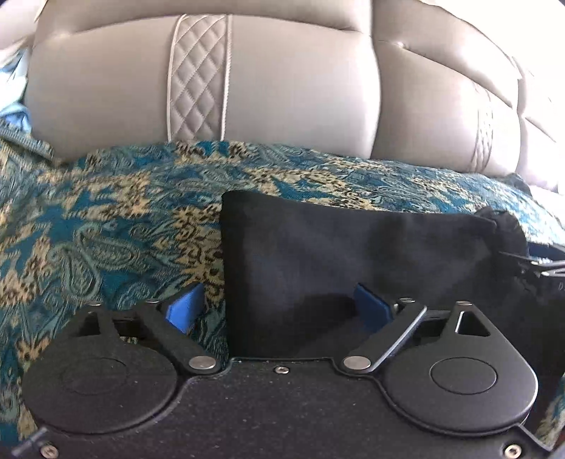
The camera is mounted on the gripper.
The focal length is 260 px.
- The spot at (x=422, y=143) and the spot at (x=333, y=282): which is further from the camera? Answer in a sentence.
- The spot at (x=422, y=143) is further away.
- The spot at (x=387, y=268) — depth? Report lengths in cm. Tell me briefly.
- About 17.4 centimetres from the camera.
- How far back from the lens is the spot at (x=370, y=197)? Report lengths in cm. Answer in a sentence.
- It's roughly 28.7 centimetres from the lens.
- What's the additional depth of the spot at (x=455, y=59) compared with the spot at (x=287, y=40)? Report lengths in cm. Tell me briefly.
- Looks like 10.1 centimetres.
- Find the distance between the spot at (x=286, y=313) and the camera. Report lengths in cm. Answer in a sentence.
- The depth is 13.7 centimetres.
